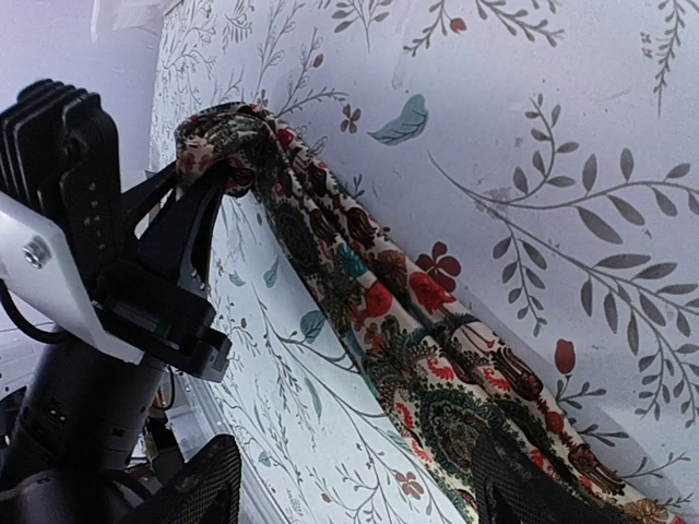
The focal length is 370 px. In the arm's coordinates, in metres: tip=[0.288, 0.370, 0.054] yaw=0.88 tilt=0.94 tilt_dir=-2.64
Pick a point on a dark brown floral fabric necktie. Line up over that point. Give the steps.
Dark brown floral fabric necktie: pixel (452, 386)
Spot straight below the gripper: (432, 410)
Gap right in the picture ~ 0.007 m
Gap up in the picture ~ 0.011 m
Picture right, in the arm's axes = (cos(yaw), sin(yaw)) = (cos(0.88), sin(0.88)) = (0.637, 0.771)
Picture up, in the arm's axes = (-sin(yaw), cos(yaw)) = (-0.771, 0.637)
Move = gap right * picture right + gap up * picture up = 0.007 * (0.637, 0.771) + 0.011 * (-0.771, 0.637) = (-0.004, 0.012) m
Target = tip + move = (0.288, 0.370) + (-0.004, 0.012) = (0.284, 0.382) m
Distance to move = sqrt((-0.004)**2 + 0.012**2) = 0.013 m
Lined up before the move (within 0.02 m)? 0.013 < 0.02, so yes
